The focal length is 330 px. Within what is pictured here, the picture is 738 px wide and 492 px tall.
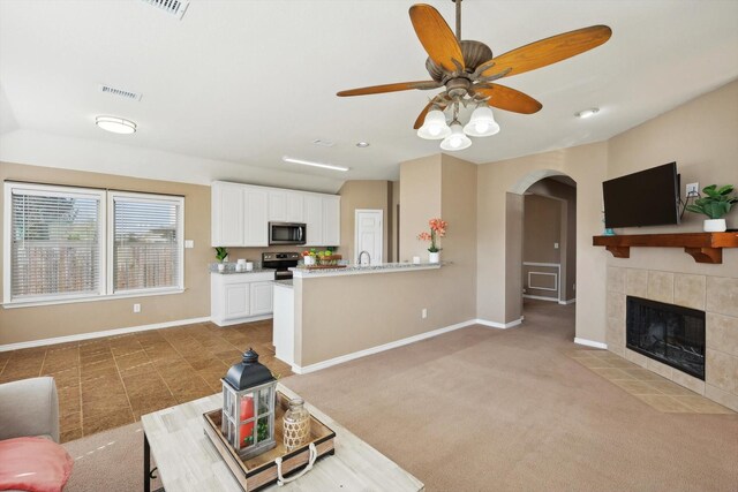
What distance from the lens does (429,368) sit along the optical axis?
3.67 m

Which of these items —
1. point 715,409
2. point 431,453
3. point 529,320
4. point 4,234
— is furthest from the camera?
point 529,320

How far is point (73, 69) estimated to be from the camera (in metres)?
2.56

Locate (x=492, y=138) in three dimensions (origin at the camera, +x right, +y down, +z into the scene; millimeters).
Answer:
(1581, -1367, 4207)

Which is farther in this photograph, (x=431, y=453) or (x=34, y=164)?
(x=34, y=164)

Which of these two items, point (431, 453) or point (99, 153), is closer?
point (431, 453)

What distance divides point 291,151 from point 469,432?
4122 millimetres

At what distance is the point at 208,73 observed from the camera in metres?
2.63

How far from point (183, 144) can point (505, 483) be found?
5046 mm

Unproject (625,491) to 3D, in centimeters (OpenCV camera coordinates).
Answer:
(144, 138, 186)

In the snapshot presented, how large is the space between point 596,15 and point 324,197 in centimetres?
544

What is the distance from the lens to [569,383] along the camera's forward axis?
10.7ft

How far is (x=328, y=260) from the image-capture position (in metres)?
4.11

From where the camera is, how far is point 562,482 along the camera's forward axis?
6.33 feet

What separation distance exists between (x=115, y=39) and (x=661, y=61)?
3839 mm

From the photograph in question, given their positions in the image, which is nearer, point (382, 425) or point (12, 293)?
point (382, 425)

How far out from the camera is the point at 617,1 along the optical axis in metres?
1.84

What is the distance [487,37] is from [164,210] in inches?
205

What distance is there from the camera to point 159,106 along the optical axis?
10.7 ft

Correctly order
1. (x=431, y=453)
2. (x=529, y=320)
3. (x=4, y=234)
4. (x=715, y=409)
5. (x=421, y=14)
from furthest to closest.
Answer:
(x=529, y=320) > (x=4, y=234) > (x=715, y=409) > (x=431, y=453) > (x=421, y=14)

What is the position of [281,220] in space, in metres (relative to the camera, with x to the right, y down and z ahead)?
(-1.66, -0.48, 6.29)

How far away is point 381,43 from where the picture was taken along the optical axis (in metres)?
2.21

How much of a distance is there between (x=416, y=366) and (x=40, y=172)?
212 inches
